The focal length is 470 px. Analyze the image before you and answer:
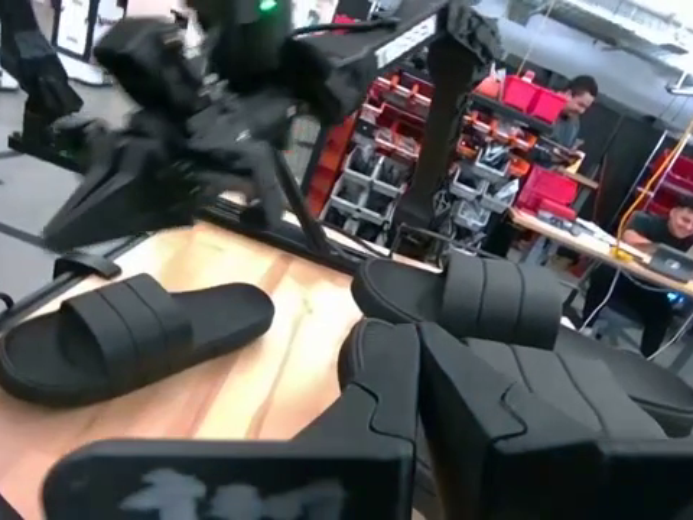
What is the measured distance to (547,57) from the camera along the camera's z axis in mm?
3951

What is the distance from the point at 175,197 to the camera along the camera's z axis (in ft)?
0.968

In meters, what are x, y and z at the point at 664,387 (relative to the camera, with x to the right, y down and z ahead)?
(0.233, 0.093, 0.326)

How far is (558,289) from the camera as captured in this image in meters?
0.319

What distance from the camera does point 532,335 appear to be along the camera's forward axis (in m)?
0.296

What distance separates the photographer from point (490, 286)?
0.990 ft

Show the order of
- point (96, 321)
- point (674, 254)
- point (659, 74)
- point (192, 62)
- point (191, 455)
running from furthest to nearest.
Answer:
point (659, 74)
point (674, 254)
point (96, 321)
point (192, 62)
point (191, 455)

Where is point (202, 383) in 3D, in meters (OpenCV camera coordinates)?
(-0.128, 0.110, 0.421)

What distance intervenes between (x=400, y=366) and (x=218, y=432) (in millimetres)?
342

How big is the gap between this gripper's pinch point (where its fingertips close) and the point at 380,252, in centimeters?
70.8

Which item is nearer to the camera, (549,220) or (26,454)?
(26,454)

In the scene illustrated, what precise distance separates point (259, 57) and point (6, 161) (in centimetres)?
253.5

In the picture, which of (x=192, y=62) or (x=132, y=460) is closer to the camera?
(x=132, y=460)

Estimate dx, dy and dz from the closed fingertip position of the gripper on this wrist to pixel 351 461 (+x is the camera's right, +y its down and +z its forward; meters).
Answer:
(-0.015, -0.004, -0.075)

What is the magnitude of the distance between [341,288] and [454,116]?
0.283m

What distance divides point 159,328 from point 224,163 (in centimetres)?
17.2

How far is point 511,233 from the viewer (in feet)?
7.503

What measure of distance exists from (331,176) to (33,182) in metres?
1.378

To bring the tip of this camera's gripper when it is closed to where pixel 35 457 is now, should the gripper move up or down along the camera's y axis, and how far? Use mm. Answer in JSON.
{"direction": "down", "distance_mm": 111}

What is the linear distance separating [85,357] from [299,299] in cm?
28.1

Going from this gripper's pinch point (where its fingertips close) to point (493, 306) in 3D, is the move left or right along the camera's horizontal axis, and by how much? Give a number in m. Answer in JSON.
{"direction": "right", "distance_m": 0.079}

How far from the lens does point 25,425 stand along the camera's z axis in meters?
0.329

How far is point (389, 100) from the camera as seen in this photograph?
2.119m

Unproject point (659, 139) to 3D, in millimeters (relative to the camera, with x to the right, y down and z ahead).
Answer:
(2529, -976, 3611)

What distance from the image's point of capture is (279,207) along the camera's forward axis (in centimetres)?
29.2

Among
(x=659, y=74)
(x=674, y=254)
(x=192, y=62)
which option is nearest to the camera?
(x=192, y=62)

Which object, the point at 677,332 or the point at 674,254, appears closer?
the point at 674,254
